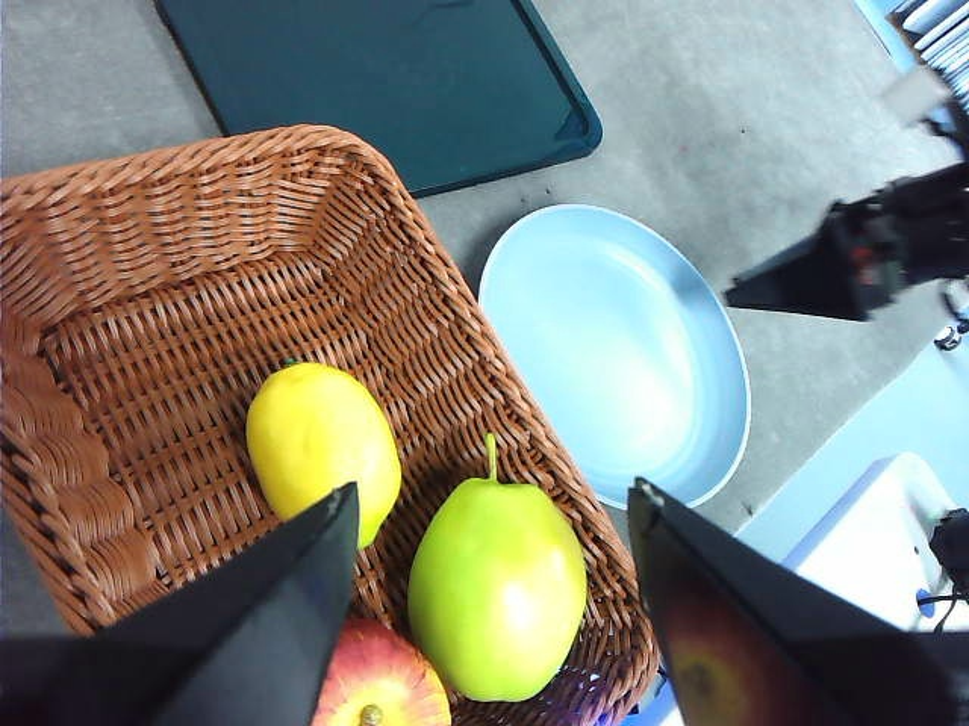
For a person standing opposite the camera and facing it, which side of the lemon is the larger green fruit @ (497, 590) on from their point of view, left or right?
left
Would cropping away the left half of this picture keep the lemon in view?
no
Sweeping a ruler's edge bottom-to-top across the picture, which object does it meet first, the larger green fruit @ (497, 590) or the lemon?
the larger green fruit
